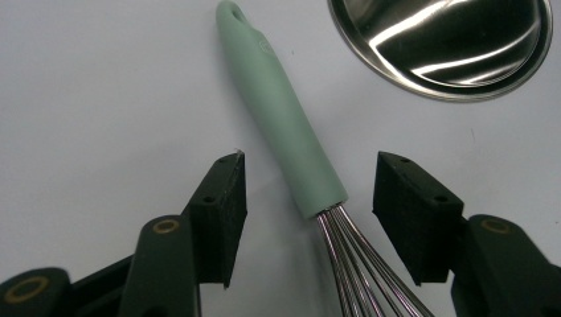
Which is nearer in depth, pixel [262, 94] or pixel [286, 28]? pixel [262, 94]
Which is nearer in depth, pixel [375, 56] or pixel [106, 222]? pixel [106, 222]
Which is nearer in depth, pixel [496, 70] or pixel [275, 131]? pixel [275, 131]
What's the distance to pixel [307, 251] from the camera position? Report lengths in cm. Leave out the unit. 14.0
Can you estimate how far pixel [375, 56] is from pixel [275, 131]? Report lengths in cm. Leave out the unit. 8.4
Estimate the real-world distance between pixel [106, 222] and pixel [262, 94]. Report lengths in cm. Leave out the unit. 9.6
